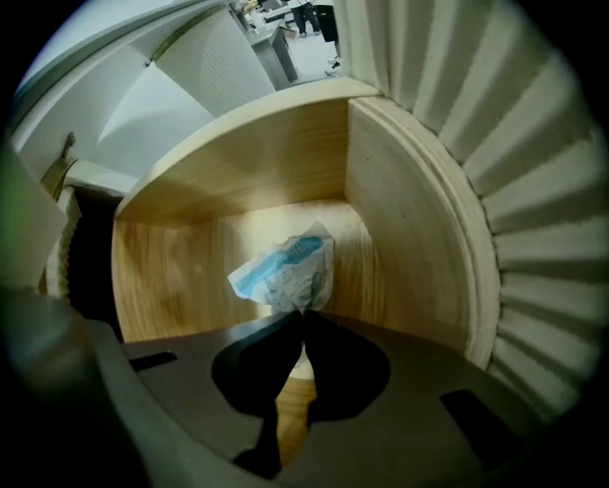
I'd like the distance from the camera to the open drawer at x=248, y=172. Use centimeters. Just the number. Answer: 8.0
Is it the case that point x=264, y=214 is closer to the camera than point x=318, y=244? Answer: nope
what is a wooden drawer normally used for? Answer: it's used for storing things and keeping them tidy.
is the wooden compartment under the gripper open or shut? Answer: it's open, so you can see right inside.
What's the as-the-crow-flies distance from point x=195, y=205 to the open drawer at x=248, y=172 in centimeters? Just the number. Answer: 7.8
is the camera less than 5cm away from point x=195, y=205 Answer: nope
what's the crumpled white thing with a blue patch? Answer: a small plastic packet or wrapper
